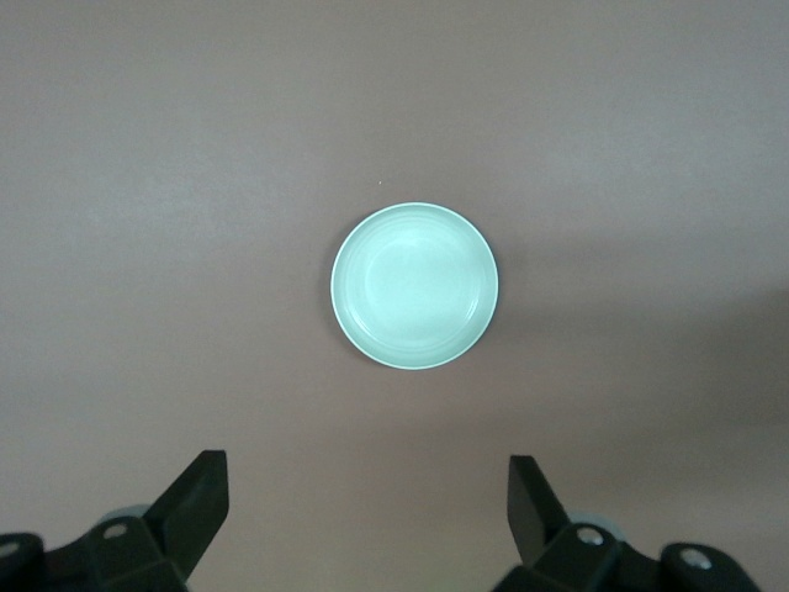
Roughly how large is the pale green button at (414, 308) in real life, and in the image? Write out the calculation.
Actual span: about 18.1 cm
Edge pixels: (414, 202), (414, 369)
Span in the image = 369 - 202 = 167 px
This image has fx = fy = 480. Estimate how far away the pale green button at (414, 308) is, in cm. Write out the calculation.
Distance from the camera = focal length * actual span / span in the image = 480 * 18.1 / 167 = 52.0 cm
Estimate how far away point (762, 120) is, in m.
0.501
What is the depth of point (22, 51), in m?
0.493
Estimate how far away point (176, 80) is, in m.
0.496
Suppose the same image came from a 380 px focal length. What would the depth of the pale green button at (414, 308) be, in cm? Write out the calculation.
Distance from the camera = focal length * actual span / span in the image = 380 * 18.1 / 167 = 41.2 cm
